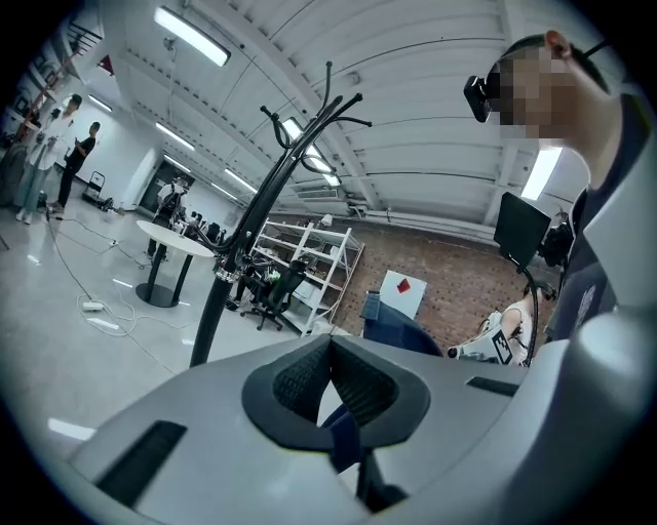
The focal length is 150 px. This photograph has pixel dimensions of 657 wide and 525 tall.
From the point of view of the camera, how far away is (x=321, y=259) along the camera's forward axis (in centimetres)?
328.9

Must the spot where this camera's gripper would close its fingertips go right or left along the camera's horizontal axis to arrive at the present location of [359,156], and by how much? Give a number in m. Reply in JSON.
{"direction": "right", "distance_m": 0.444}

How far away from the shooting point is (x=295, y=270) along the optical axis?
2198 mm

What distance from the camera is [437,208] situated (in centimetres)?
229.6

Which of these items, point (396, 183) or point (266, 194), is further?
point (396, 183)

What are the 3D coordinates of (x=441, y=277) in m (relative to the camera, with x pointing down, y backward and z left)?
(0.277, -2.125, -1.762)

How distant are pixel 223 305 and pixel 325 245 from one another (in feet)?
10.447

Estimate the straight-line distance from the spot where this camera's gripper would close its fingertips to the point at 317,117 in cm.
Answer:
61.5

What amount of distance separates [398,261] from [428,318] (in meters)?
1.044

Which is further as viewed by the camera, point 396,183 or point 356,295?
point 356,295

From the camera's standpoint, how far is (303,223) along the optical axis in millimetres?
3465

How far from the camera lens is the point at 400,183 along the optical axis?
2.192 m

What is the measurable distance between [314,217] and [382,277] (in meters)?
2.290

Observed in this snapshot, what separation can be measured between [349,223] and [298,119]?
2.215m

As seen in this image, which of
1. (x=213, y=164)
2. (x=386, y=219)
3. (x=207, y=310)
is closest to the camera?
(x=207, y=310)

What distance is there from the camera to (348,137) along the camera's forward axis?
5.881 feet

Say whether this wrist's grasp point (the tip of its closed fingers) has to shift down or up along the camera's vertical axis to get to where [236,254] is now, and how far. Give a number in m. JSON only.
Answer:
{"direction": "up", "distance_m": 0.066}

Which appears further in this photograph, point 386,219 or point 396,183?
point 386,219

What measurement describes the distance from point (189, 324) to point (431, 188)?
3.593m

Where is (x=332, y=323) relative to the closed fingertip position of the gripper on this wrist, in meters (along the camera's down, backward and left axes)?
(1.154, -2.700, -0.041)

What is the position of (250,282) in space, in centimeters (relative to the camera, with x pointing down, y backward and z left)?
(35.4, -225.4, 121.9)

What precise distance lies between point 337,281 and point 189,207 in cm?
542.2

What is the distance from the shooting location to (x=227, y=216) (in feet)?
15.944

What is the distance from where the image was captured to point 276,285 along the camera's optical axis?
6.864 ft

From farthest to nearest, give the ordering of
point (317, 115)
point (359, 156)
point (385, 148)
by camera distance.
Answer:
point (359, 156), point (385, 148), point (317, 115)

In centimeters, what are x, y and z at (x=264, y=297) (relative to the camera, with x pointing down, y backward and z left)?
(54.1, -207.5, 92.3)

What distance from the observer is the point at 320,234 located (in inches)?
115.30
